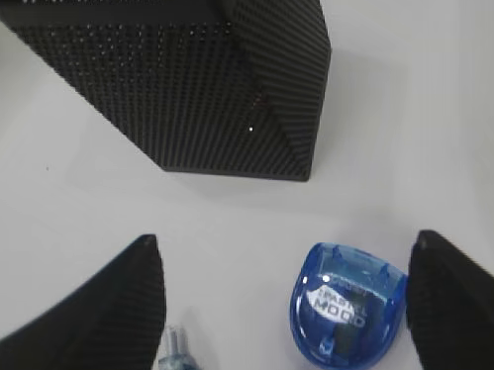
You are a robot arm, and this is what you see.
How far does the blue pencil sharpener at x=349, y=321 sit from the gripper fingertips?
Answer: 6 cm
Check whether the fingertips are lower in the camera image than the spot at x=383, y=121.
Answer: yes
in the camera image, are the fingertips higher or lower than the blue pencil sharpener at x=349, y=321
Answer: higher
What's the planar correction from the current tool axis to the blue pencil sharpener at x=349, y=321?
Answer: 2 cm right, 5 cm down
